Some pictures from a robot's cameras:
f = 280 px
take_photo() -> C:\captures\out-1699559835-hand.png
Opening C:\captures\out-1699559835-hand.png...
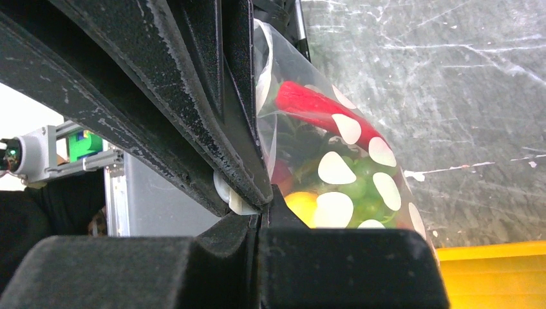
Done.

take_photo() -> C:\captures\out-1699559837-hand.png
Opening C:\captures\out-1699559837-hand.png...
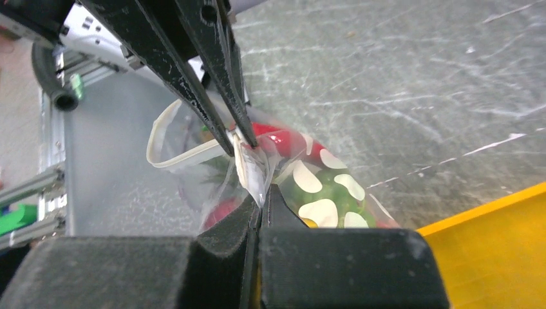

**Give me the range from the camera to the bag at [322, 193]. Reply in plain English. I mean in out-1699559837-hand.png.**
18.2 cm or so.

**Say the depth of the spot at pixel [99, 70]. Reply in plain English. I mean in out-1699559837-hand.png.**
Maybe 76.4 cm.

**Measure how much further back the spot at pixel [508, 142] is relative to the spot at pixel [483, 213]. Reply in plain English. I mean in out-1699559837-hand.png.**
The spot at pixel [508, 142] is 7.1 cm farther back.

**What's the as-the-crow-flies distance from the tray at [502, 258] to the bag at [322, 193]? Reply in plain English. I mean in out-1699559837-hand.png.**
approx 41.5 cm

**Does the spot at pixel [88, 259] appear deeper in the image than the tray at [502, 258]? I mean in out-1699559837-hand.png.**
No.

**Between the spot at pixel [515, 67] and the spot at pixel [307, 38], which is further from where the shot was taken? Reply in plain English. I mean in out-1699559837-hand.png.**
Farther: the spot at pixel [307, 38]

